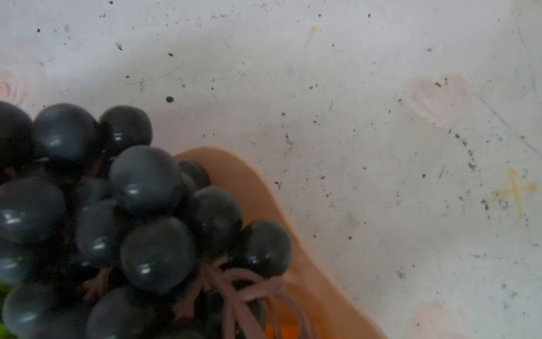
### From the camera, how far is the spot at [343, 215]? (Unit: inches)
About 7.5 in from the camera.

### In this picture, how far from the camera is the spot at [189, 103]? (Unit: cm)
It's 21.9 cm away.

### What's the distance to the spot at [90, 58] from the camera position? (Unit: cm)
Depth: 23.6 cm.

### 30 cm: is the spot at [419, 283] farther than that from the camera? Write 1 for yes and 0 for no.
0

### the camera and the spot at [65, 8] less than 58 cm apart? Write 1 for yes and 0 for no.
1

